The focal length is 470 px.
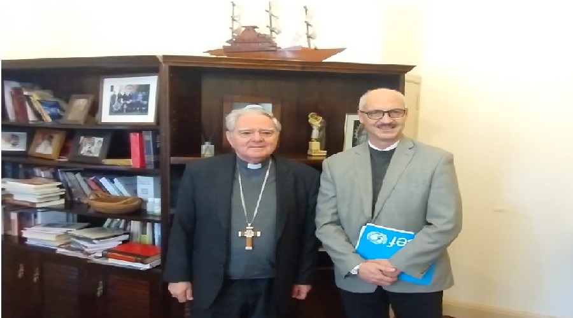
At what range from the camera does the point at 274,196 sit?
2.00m

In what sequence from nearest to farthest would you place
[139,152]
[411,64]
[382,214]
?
1. [382,214]
2. [139,152]
3. [411,64]

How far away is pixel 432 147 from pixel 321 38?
4.10ft

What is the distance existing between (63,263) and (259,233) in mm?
1393

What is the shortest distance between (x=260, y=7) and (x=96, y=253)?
5.71 feet

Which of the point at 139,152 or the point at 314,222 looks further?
the point at 139,152

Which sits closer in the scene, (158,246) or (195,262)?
(195,262)

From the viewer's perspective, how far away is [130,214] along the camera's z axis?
2566 millimetres

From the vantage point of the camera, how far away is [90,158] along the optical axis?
104 inches

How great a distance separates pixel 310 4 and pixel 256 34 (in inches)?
23.5

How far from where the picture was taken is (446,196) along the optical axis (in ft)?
5.90

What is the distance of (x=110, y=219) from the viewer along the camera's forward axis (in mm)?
2840

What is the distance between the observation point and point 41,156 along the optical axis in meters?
2.85

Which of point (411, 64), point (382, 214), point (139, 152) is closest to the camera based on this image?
point (382, 214)

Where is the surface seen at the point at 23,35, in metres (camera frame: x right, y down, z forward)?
(-1.76, -0.83, 3.15)

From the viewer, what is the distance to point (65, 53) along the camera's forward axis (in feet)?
10.6

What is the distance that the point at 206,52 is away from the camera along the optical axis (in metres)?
2.63

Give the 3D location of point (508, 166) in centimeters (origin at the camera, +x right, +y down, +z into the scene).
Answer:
(133, 4, 284)

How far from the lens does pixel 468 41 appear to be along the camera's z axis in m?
2.89

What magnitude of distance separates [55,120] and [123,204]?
2.44ft

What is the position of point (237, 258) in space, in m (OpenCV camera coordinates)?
(-0.20, 0.41, 1.97)

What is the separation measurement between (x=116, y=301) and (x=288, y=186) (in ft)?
4.15

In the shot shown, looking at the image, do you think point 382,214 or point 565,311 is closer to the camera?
point 382,214
